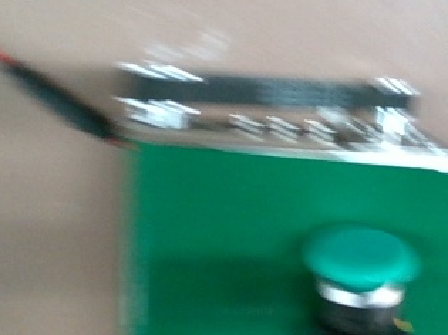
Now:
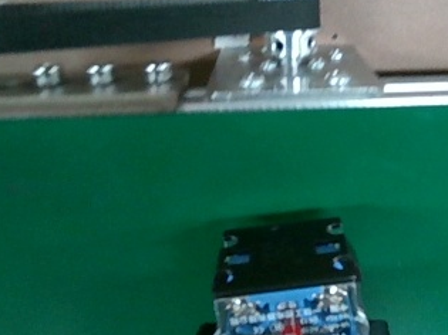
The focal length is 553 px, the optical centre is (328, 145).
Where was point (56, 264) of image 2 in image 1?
[221, 255]
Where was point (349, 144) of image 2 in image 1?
[436, 193]
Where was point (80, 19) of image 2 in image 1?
[274, 88]
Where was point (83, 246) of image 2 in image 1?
[244, 244]
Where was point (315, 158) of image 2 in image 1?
[413, 200]
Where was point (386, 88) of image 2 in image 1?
out of view
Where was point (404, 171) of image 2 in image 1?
out of view
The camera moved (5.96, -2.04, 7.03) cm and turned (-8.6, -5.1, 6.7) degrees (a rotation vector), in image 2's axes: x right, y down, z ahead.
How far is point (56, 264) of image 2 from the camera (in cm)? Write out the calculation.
In image 1: (221, 255)
Lens distortion: small
Without the rotation = (221, 255) rotated by (8.6, 5.1, -6.7) degrees = (281, 178)
Parallax in x = 281 - 56 = 225 px
Pixels from centre = 281 - 328 = -47 px
Depth = (focal length × move right - pixels from centre × move ahead) / parallax = (553 × 5.96 - (-47) × 7.03) / 225 = (3295.88 - (-330.41)) / 225 = 3626.29 / 225 = 16.1 cm
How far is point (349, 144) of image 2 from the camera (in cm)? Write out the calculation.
In image 1: (436, 193)
Lens distortion: small
Without the rotation = (436, 193) rotated by (8.6, 5.1, -6.7) degrees = (488, 94)
Parallax in x = 488 - 349 = 139 px
Pixels from centre = 488 - 328 = 160 px
Depth = (focal length × move right - pixels from centre × move ahead) / parallax = (553 × 5.96 - 160 × 7.03) / 139 = (3295.88 - 1124.8) / 139 = 2171.08 / 139 = 15.6 cm
